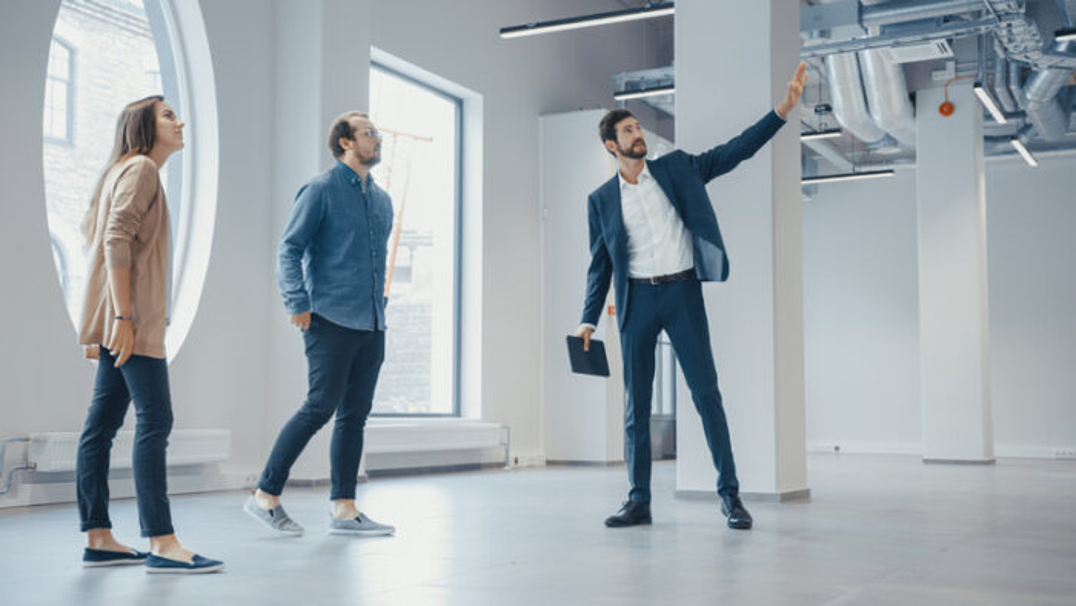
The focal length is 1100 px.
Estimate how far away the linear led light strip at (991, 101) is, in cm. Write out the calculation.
Edge pixels: (976, 83), (1004, 124)
Actual size ≈ 38.7 cm
Size in the image = √((1004 − 976)² + (124 − 83)²) = 50 px
Distance = focal length × actual size / size in the image = 1100 × 38.7 / 50 = 851.4 cm
